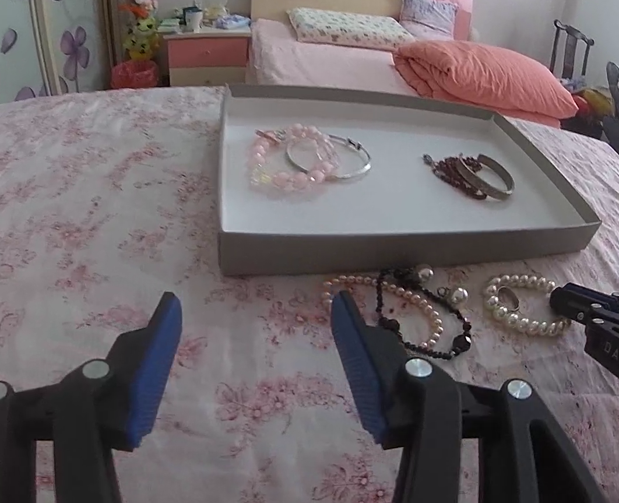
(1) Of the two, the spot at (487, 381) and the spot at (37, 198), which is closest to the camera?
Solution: the spot at (487, 381)
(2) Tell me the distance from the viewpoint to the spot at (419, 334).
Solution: 19.1 centimetres
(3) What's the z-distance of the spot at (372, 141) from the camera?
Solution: 32.2 centimetres
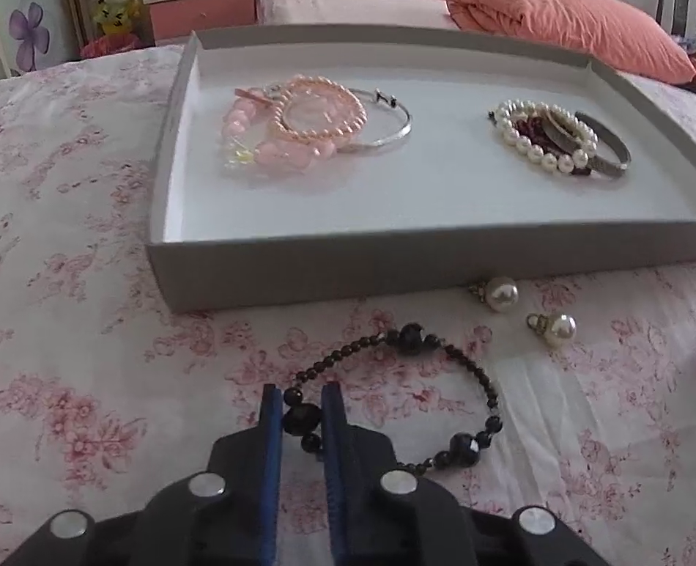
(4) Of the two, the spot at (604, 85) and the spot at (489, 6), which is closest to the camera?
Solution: the spot at (604, 85)
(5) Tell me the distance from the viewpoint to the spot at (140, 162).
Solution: 20.7 centimetres
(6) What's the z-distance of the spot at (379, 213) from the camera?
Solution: 19.1 centimetres
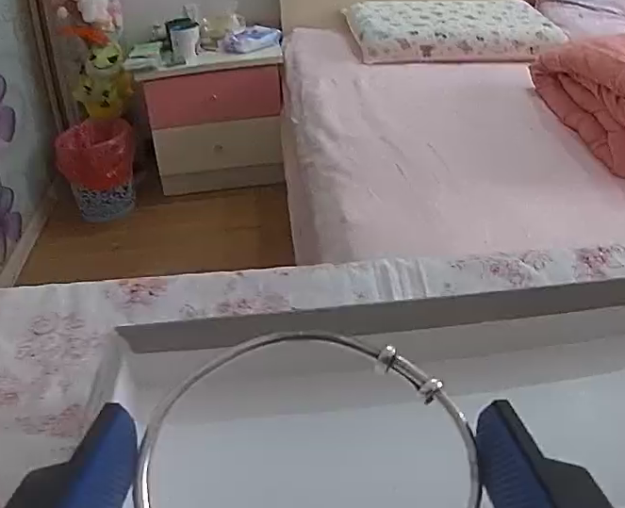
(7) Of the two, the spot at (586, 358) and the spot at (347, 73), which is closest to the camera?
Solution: the spot at (586, 358)
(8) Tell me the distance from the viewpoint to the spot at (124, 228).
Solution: 176.9 centimetres
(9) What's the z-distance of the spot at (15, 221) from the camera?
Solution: 161.9 centimetres
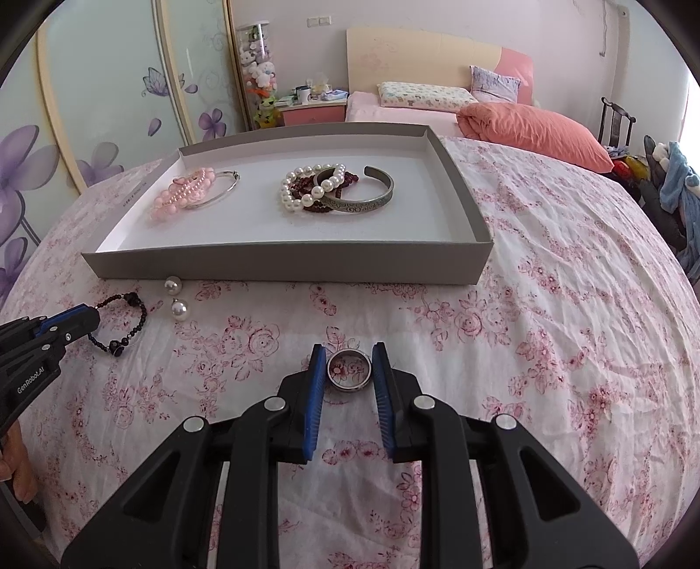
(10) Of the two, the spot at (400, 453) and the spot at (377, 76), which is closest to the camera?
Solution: the spot at (400, 453)
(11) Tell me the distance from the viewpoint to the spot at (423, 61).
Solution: 138.5 centimetres
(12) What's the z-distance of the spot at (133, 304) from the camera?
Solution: 15.4 centimetres
